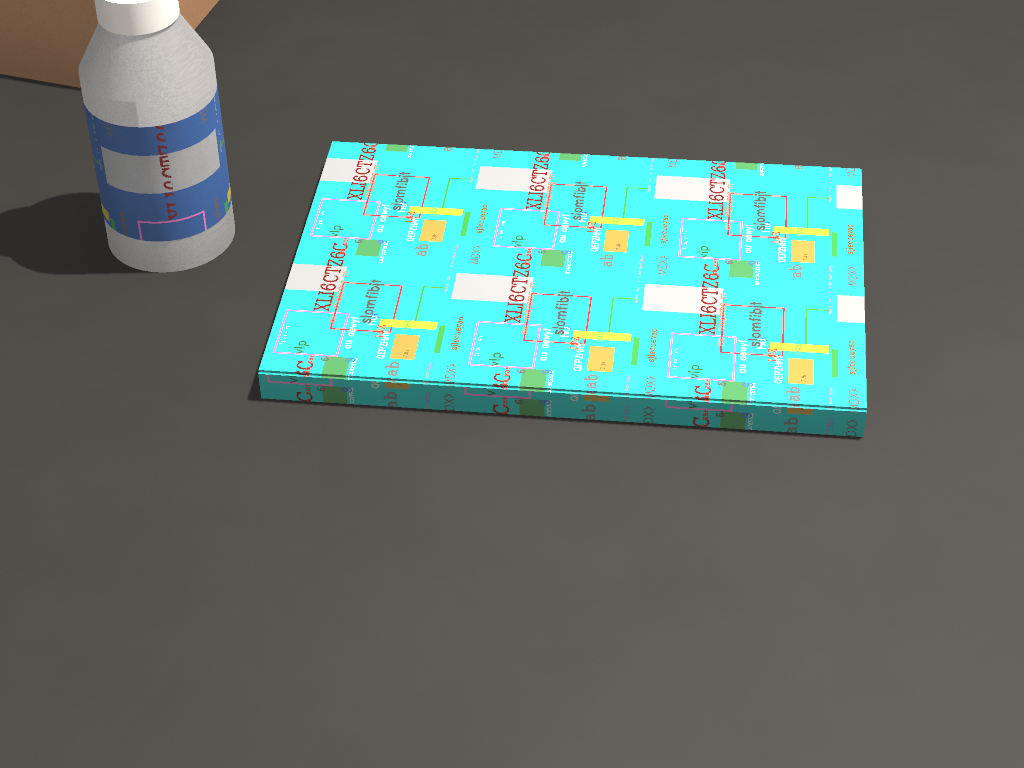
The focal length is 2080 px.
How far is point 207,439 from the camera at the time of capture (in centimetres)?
73.4

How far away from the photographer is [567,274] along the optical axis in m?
0.78

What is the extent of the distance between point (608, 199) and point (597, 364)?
0.10 m

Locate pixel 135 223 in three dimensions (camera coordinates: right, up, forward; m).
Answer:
(-0.144, 0.061, 0.795)

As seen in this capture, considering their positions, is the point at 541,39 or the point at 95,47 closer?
the point at 95,47

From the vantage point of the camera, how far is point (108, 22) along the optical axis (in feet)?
2.46

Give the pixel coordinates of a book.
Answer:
[578, 289]

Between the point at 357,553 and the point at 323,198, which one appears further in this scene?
the point at 323,198

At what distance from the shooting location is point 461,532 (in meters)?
0.70

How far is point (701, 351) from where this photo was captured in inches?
29.41

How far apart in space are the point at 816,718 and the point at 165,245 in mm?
322

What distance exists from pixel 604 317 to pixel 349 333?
0.09m

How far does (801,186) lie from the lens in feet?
2.70

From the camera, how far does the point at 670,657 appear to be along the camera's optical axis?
0.65 meters

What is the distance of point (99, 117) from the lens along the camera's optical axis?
76.9 centimetres

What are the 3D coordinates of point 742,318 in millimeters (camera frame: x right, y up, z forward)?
(85, 24, 761)

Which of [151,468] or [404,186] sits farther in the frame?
[404,186]

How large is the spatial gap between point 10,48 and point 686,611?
427 mm
